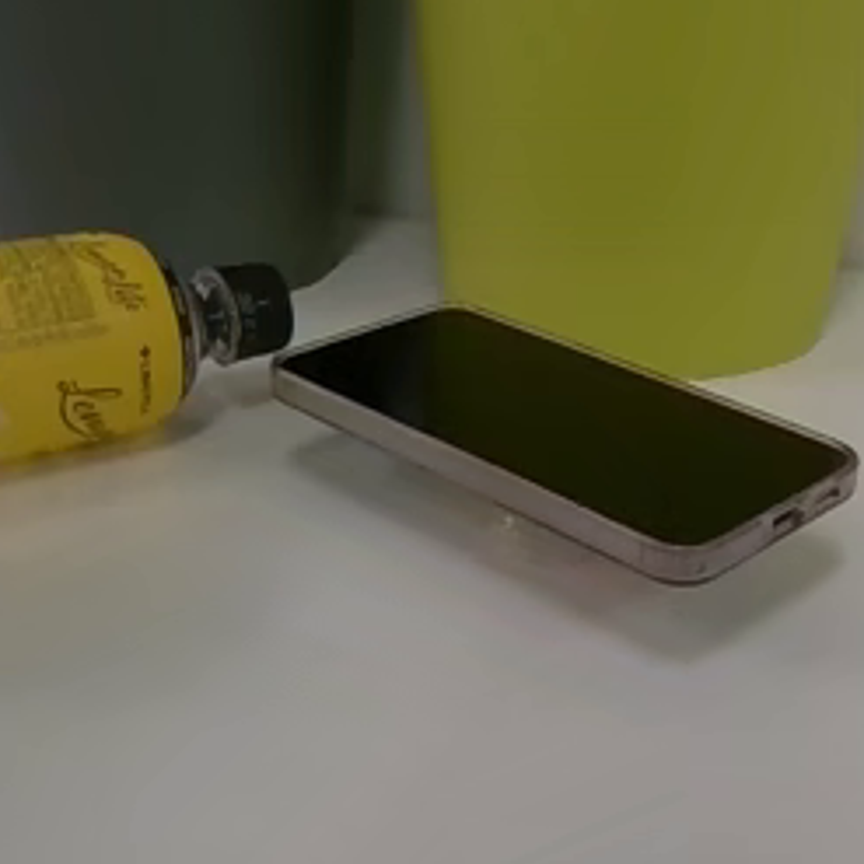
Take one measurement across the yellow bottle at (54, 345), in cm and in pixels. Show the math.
Real size: about 6.5 cm
Edge pixels: (40, 239), (70, 454)
Apparent size = sqrt((70 - 40)^2 + (454 - 239)^2) = 217 px
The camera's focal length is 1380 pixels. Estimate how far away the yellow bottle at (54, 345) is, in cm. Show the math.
Distance from the camera = focal length * real size / apparent size = 1380 * 6.5 / 217 = 41.3 cm
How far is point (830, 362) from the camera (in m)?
0.544
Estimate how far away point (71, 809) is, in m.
0.283
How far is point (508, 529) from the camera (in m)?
0.404
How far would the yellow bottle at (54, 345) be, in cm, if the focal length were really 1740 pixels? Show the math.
Distance from the camera = focal length * real size / apparent size = 1740 * 6.5 / 217 = 52.1 cm
